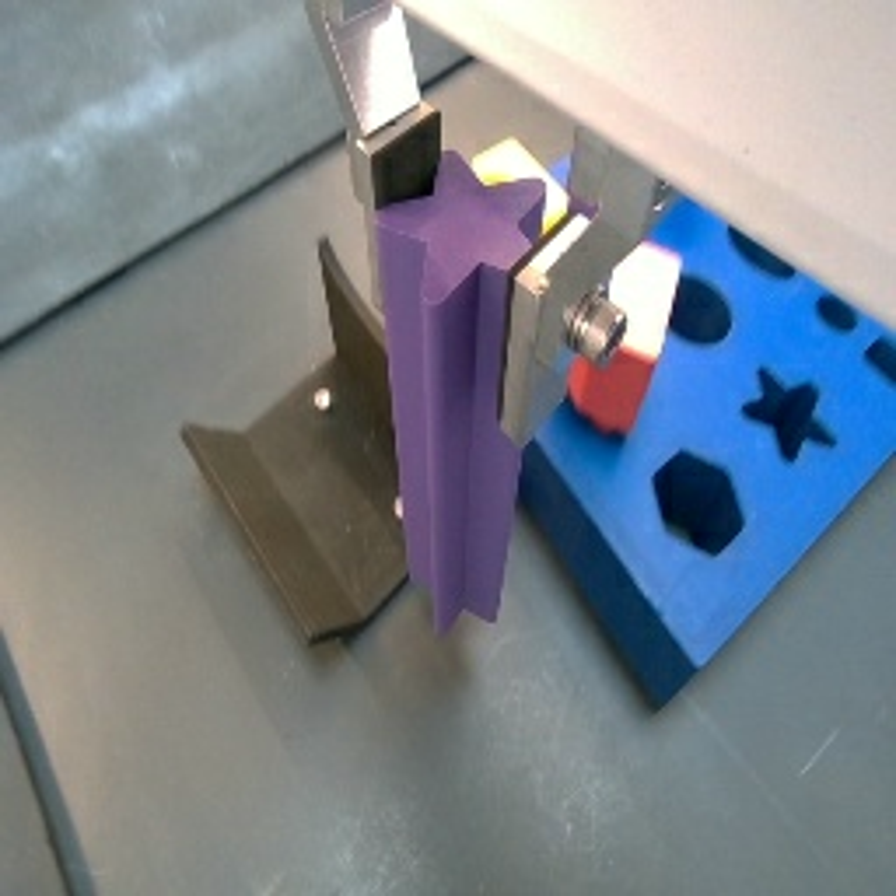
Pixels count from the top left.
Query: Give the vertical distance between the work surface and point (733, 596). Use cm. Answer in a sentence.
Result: Point (733, 596) is 4.9 centimeters above the work surface.
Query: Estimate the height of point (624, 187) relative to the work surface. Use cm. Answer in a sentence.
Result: Relative to the work surface, the height of point (624, 187) is 21.4 centimeters.
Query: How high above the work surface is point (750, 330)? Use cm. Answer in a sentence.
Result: Measured up from the work surface, point (750, 330) is at 4.9 centimeters.
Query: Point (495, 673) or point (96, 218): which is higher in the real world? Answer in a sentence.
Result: The one that's higher is point (96, 218).
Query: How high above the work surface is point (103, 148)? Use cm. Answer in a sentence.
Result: Measured up from the work surface, point (103, 148) is at 4.4 centimeters.
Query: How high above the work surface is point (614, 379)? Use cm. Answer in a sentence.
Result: Point (614, 379) is 8.3 centimeters above the work surface.
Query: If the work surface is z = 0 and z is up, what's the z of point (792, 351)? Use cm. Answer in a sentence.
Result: Point (792, 351) is 4.9 centimeters above the work surface.
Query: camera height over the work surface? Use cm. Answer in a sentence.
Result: The lens's height over the work surface is 27.3 centimeters.
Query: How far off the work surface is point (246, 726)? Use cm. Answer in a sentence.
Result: Point (246, 726) is 0.0 centimeters above the work surface.
